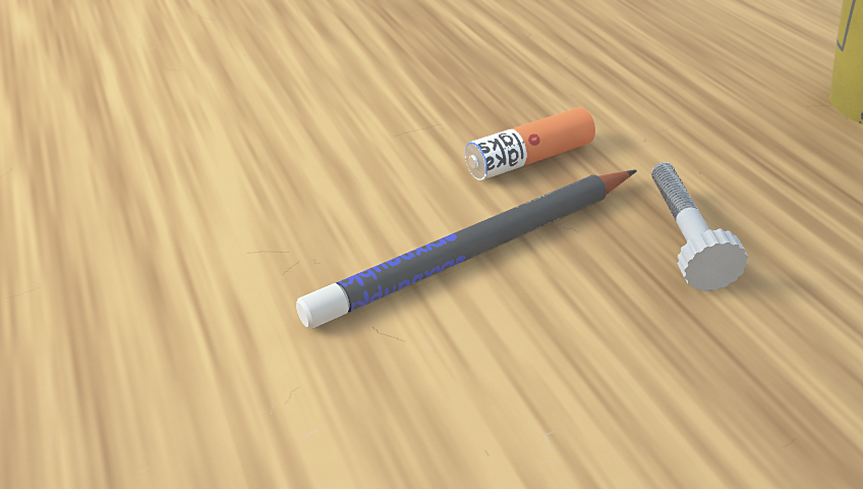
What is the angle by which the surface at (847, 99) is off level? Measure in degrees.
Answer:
79 degrees.
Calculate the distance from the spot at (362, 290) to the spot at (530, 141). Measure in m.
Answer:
0.094 m.
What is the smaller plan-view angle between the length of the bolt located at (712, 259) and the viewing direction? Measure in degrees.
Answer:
6 degrees.
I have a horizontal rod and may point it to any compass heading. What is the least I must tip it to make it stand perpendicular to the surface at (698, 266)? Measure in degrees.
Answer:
0 degrees.
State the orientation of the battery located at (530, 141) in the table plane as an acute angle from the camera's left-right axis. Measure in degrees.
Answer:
31 degrees.
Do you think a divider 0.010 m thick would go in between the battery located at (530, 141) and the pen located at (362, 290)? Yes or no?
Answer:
Yes.
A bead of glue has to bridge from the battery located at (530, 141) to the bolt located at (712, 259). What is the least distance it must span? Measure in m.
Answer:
0.032 m.
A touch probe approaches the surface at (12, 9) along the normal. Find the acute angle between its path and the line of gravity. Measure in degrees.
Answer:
0 degrees.
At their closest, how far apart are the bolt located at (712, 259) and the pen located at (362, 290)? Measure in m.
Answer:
0.008 m.
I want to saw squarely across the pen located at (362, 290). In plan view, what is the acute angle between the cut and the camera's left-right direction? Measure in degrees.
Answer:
55 degrees.
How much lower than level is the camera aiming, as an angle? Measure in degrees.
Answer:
39 degrees.
